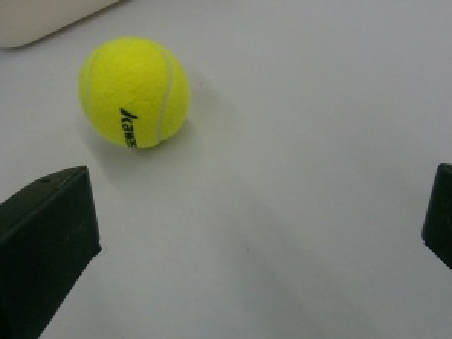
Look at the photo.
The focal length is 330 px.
Query: The ball near x=135, y=92 width? Give it in inches. Just the number.
Result: 2.4
Query: Give the depth of the ball near x=135, y=92 relative to the camera. Give it in inches. Just the number.
Result: 7.0
